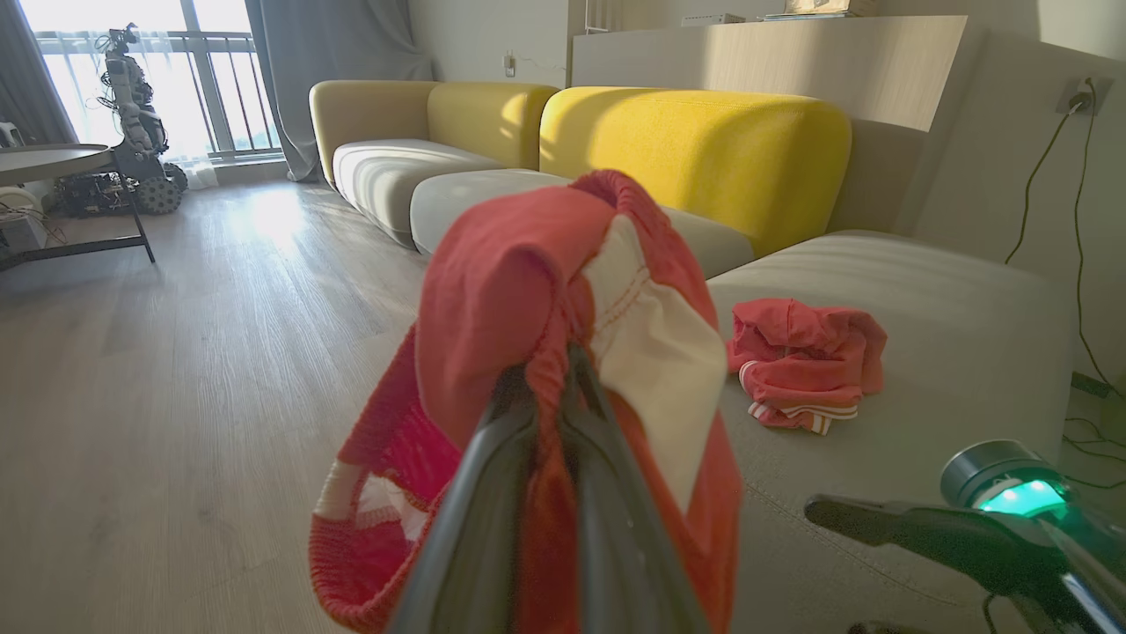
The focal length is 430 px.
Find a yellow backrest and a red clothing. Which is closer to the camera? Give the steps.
Yellow backrest: at (736, 155), depth ≈ 114.8 cm
Red clothing: at (803, 350), depth ≈ 46.8 cm
Compare the depths: 46.8 < 114.8
Closer: red clothing
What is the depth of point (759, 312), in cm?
48.6
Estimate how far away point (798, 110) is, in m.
1.049
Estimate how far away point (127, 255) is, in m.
1.773
